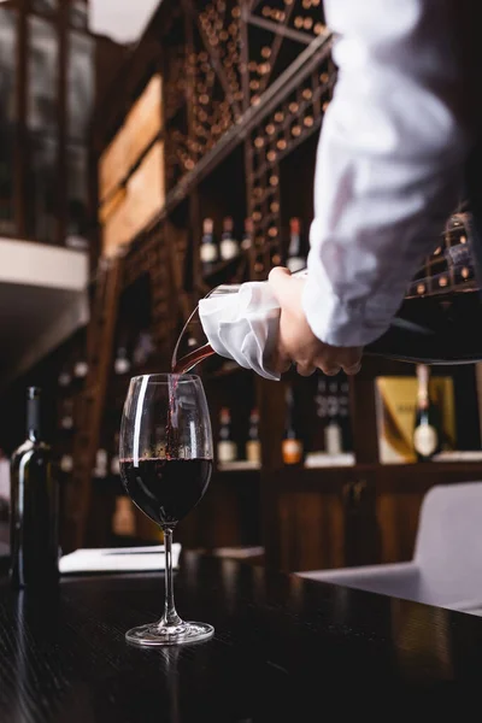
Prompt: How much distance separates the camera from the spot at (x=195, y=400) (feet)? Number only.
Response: 4.1

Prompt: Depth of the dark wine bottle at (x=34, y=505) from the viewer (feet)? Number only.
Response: 5.0

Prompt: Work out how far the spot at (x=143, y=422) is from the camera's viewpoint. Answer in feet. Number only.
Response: 4.1

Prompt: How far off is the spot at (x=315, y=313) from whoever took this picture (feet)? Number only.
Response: 3.6

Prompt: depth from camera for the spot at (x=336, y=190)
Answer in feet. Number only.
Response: 3.5

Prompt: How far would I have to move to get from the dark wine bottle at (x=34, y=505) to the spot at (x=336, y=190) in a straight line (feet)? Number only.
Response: 2.3

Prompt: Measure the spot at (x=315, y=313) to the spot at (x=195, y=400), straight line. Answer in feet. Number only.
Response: 0.7

